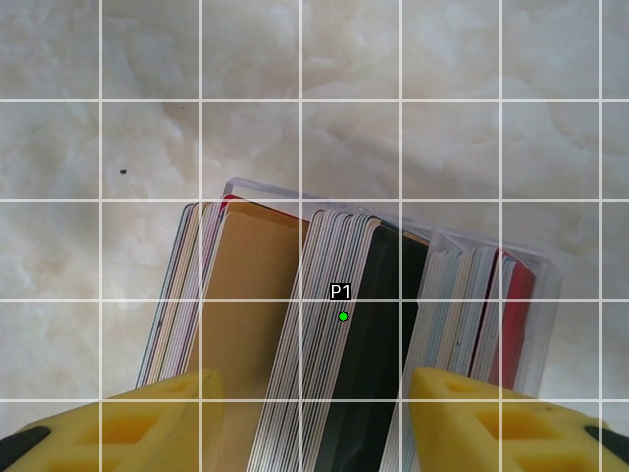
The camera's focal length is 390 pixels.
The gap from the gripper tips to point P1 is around 20 mm.
